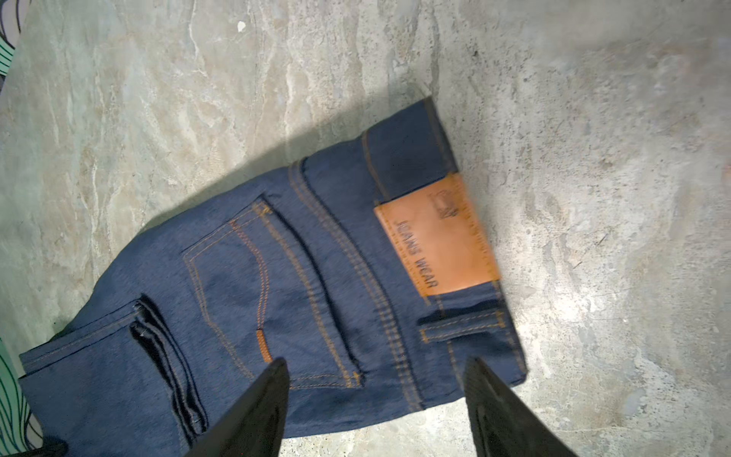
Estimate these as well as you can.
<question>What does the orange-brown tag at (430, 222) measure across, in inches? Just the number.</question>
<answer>2.2</answer>
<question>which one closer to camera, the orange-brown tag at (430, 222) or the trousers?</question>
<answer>orange-brown tag</answer>
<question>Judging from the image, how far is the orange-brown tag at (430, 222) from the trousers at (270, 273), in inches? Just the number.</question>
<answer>5.3</answer>
